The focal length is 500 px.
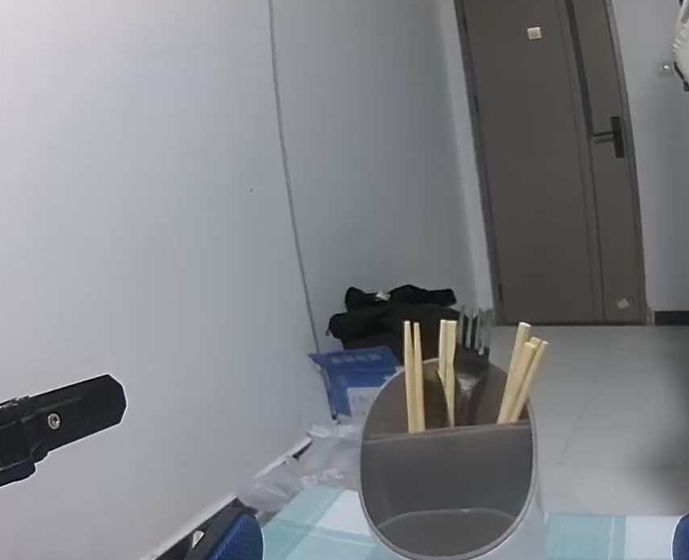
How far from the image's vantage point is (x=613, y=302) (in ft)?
7.65

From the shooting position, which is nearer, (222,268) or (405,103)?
(222,268)

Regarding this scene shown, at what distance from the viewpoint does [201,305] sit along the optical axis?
1.24 meters

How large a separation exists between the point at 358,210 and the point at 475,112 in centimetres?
120.2

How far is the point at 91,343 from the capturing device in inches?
38.66

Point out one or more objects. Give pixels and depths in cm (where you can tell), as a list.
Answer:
- fork (474, 342)
- utensil holder (466, 535): 24.6 cm
- chopsticks (413, 386): 32.3 cm

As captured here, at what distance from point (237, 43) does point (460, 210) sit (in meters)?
1.62

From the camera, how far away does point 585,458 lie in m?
1.16

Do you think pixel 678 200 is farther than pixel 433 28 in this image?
No

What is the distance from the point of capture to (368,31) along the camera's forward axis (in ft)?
6.40

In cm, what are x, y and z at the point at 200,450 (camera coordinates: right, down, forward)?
(-38.1, 40.6, 117.0)

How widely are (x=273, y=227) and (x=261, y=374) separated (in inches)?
16.75

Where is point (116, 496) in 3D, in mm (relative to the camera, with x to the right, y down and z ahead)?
(-543, 443, 958)

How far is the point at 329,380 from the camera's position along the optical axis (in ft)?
5.16

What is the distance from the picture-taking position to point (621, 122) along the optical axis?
2.13m

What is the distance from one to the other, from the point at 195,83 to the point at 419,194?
127.5 centimetres

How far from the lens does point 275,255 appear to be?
147.1 cm

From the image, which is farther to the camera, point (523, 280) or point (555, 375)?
point (523, 280)
